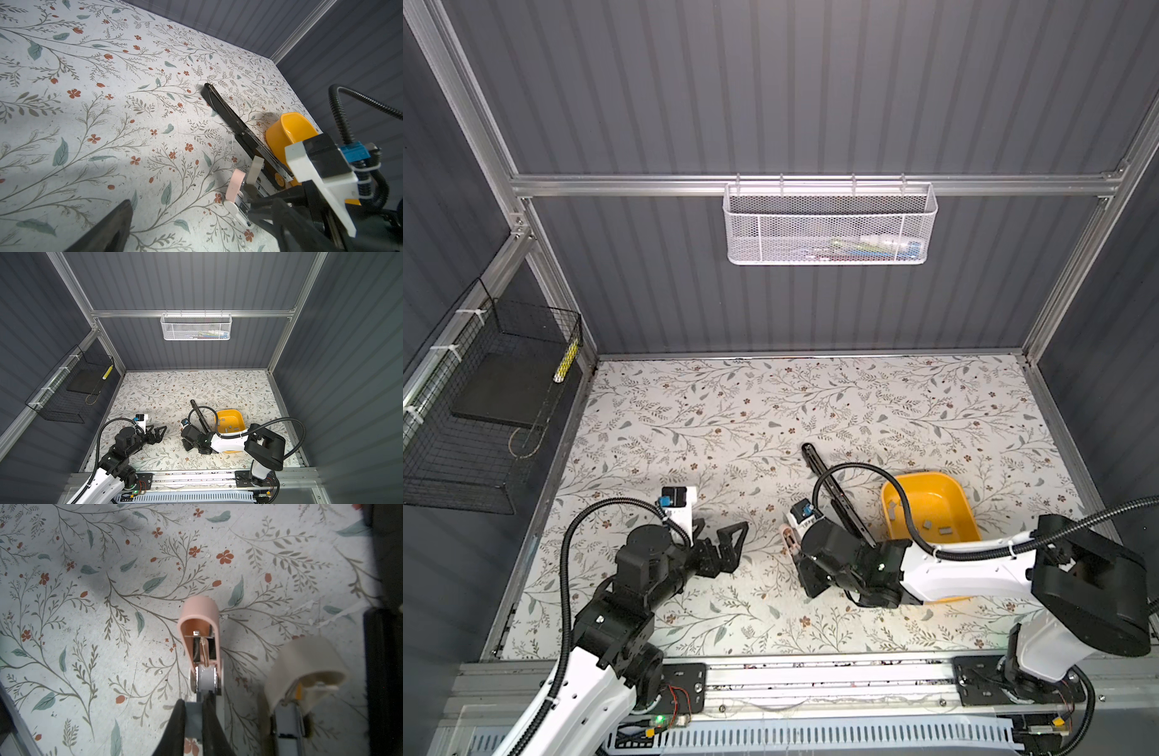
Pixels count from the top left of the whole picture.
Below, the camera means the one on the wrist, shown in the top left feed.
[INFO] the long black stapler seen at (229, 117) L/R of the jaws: Right.
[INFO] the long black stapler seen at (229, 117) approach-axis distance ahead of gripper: 24.4 centimeters.
